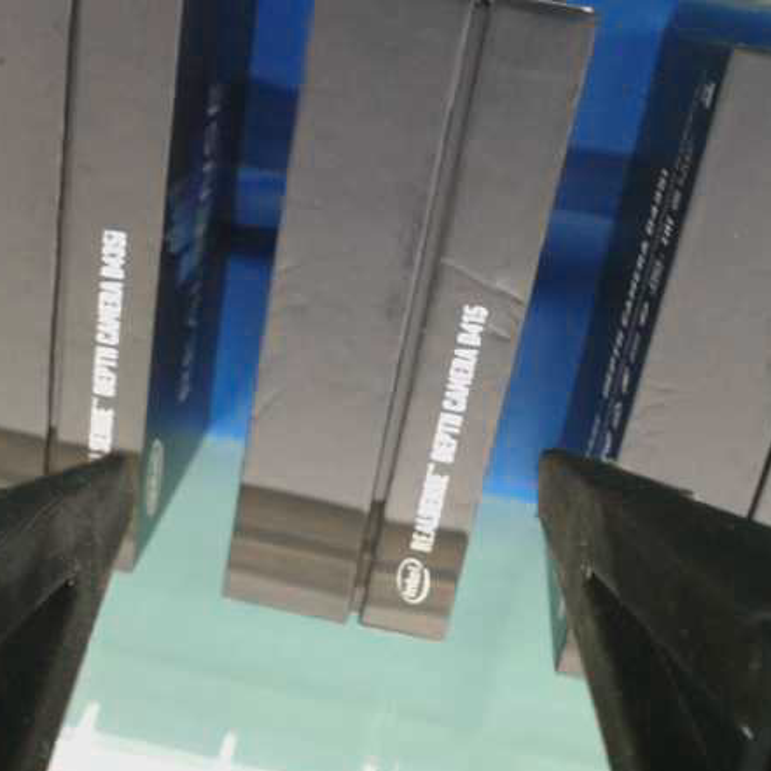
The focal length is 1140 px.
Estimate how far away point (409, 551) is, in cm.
26.1
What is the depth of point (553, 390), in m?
0.334
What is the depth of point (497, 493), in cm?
35.1
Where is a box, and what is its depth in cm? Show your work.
Pixel: (437, 104)
Edges: (274, 278), (519, 327)
Apparent span = √((519 − 274)² + (327 − 278)²) = 250 px
Actual span ≈ 5.2 cm
Depth = focal length × actual span / apparent span = 1140 × 5.2 / 250 = 23.7 cm
